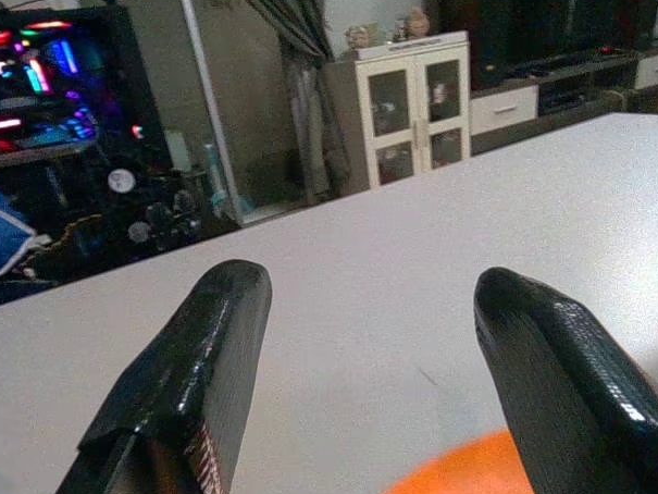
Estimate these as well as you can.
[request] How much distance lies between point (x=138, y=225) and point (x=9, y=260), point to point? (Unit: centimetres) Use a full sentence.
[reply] The vector from point (x=138, y=225) to point (x=9, y=260) has a length of 27.1cm.
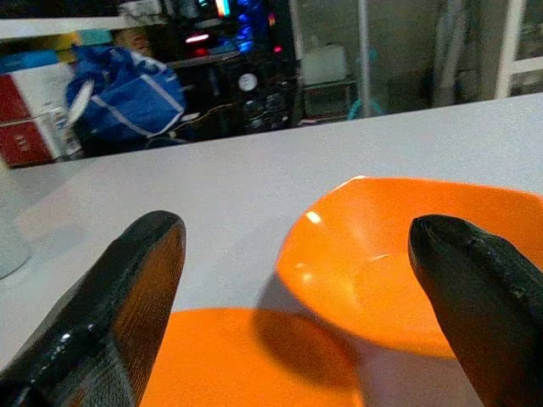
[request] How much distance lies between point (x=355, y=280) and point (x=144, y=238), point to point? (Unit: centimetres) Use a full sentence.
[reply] The vector from point (x=355, y=280) to point (x=144, y=238) has a length of 22.8cm.
